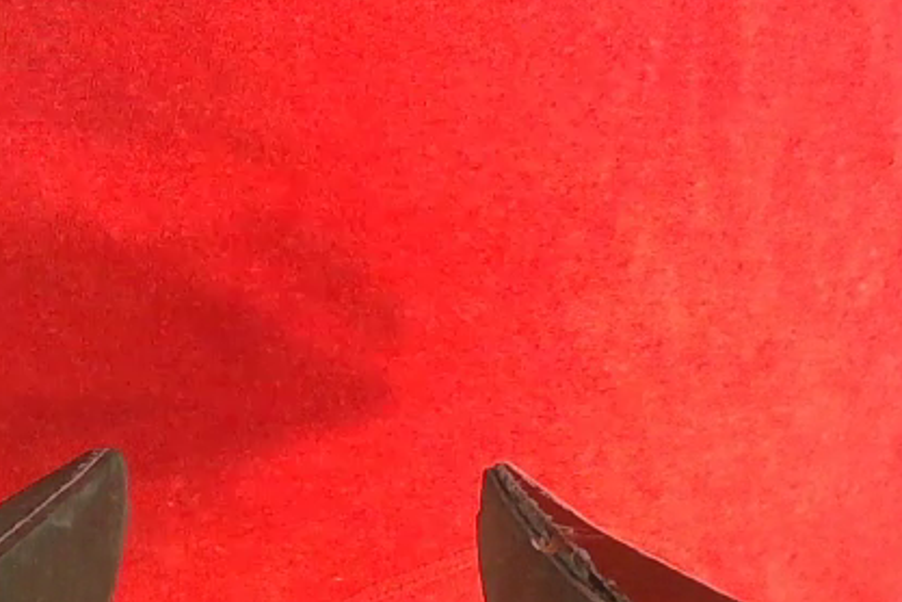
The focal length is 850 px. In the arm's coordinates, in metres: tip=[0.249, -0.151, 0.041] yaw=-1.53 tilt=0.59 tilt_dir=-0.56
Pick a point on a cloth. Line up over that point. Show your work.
Cloth: at (327, 185)
Going straight down, the gripper lands at: (255, 412)
Offset right in the image ≈ 0.016 m
Offset up in the image ≈ 0.045 m
Image right, in the arm's axes = (cos(yaw), sin(yaw)) = (cos(-1.53), sin(-1.53)) = (0.041, -0.999)
Image up, in the arm's axes = (-sin(yaw), cos(yaw)) = (0.999, 0.041)
Move = offset right * image right + offset up * image up = 0.016 * (0.041, -0.999) + 0.045 * (0.999, 0.041) = (0.046, -0.014) m
Target = tip + move = (0.249, -0.151) + (0.046, -0.014) = (0.295, -0.165) m
Length of the move = sqrt(0.046^2 + (-0.014)^2) = 0.048 m
Lined up before moving (within 0.02 m)? 0.048 >= 0.02, so no
